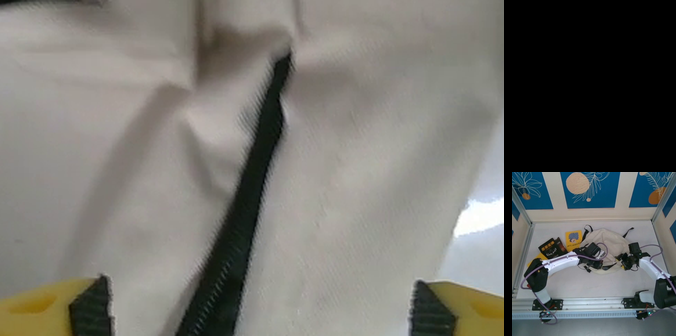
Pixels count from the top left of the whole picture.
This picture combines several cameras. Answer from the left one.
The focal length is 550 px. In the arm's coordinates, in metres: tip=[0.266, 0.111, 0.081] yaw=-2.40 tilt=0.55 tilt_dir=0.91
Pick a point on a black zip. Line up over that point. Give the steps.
Black zip: pixel (245, 195)
Spot straight below the gripper: (378, 147)
Gap right in the picture ≈ -0.032 m
Gap up in the picture ≈ -0.023 m
Picture right, in the arm's axes = (cos(yaw), sin(yaw)) = (cos(-2.40), sin(-2.40)) = (-0.737, -0.675)
Picture up, in the arm's axes = (-sin(yaw), cos(yaw)) = (0.675, -0.737)
Move = gap right × picture right + gap up × picture up = -0.032 × (-0.737, -0.675) + (-0.023) × (0.675, -0.737) = (0.008, 0.039) m
New position = tip + move = (0.266, 0.111) + (0.008, 0.039) = (0.274, 0.150) m
Length of the move = √(0.008² + 0.039²) = 0.040 m
Lined up to begin with (within 0.02 m)? 0.040 ≥ 0.02, so no
